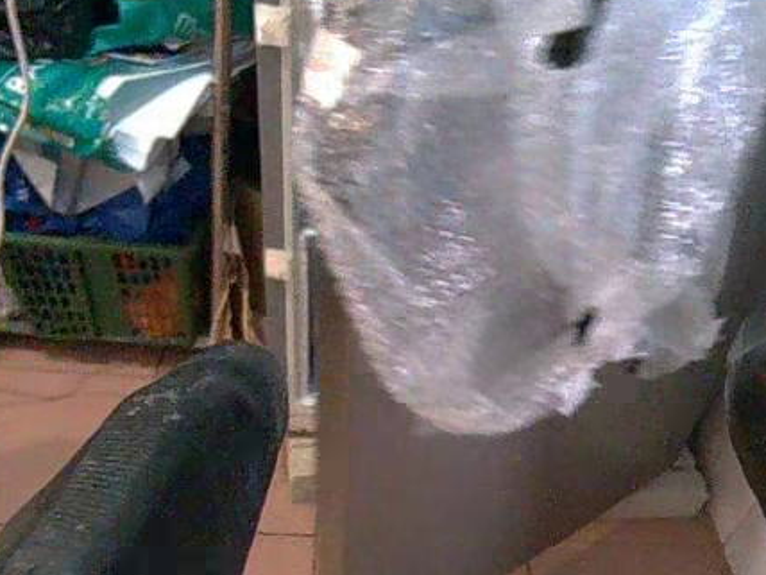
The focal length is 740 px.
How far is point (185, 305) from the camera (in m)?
1.021
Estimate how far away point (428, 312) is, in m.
0.425
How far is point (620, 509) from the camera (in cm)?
100.2
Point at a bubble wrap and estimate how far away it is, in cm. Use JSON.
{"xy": [537, 94], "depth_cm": 36.6}
